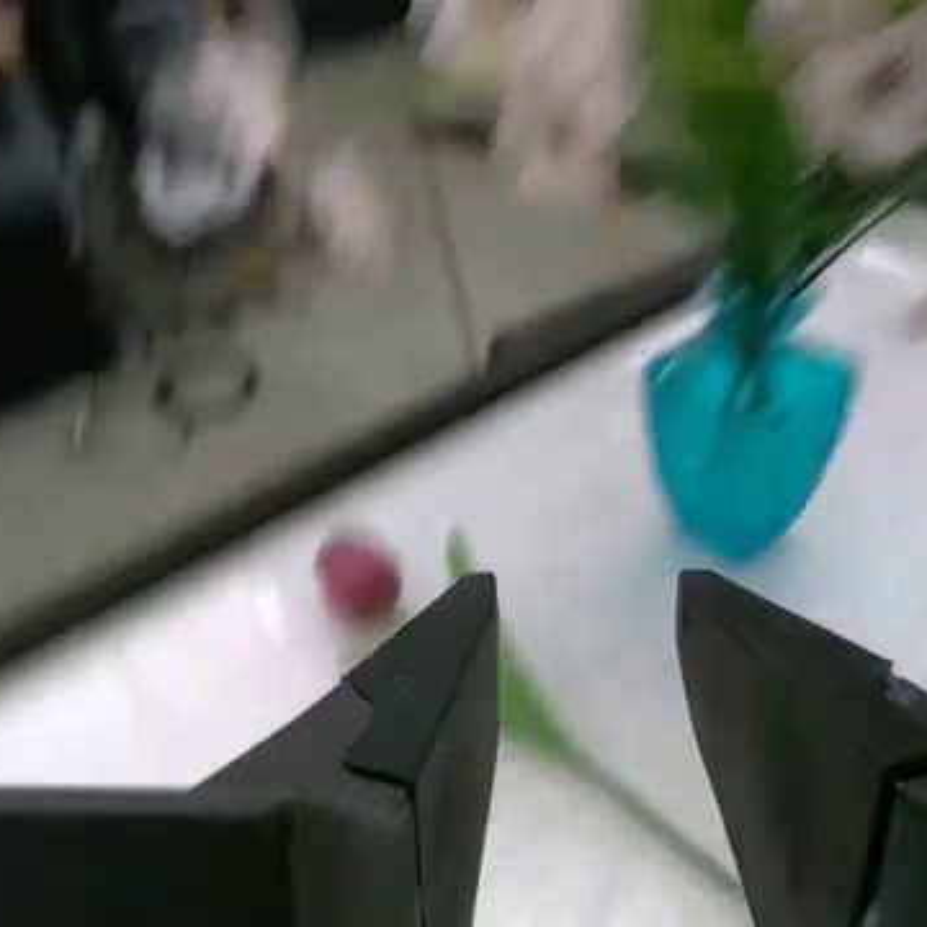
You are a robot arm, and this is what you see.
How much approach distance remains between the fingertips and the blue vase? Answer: approx. 23.8 cm
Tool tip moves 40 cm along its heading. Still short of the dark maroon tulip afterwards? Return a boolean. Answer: false
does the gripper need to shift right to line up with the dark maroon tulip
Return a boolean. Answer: false
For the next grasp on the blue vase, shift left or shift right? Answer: right
